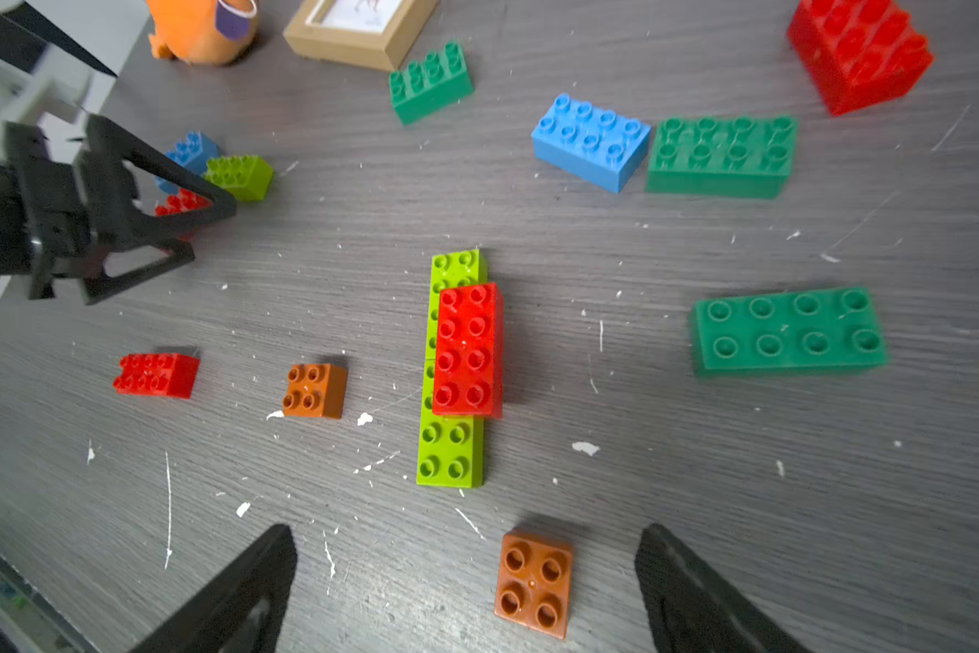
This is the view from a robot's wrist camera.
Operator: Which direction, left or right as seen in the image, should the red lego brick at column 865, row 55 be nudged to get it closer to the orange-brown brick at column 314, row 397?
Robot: Left.
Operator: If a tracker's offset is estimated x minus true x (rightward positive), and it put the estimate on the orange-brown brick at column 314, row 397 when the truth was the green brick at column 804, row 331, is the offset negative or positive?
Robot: Negative.
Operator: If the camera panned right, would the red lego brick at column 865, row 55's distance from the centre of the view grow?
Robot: No.
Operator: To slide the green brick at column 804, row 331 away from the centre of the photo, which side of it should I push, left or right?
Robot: Left.
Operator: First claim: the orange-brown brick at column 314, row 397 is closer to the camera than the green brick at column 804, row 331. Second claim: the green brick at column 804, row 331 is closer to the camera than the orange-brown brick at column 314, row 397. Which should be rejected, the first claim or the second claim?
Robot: The first claim.
